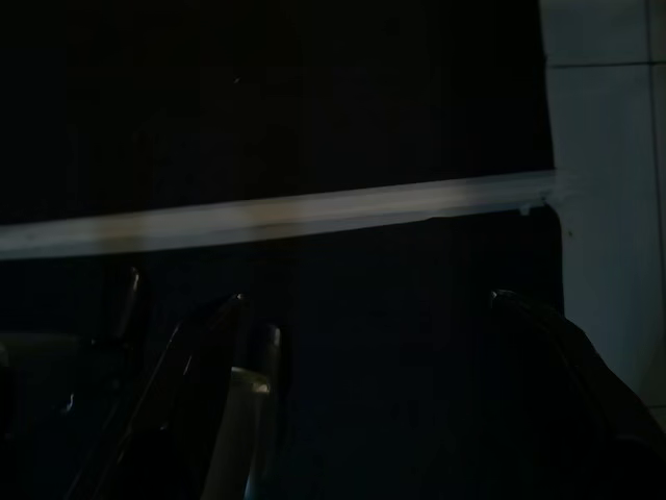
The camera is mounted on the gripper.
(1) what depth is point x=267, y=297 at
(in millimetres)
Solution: around 644 mm
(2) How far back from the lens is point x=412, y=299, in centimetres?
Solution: around 65.4 cm
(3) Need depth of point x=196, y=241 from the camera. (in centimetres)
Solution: around 64.5 cm
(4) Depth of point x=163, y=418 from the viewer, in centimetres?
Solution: around 6.4 cm
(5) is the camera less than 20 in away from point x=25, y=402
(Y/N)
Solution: Y
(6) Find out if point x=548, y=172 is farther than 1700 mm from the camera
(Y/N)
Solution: N
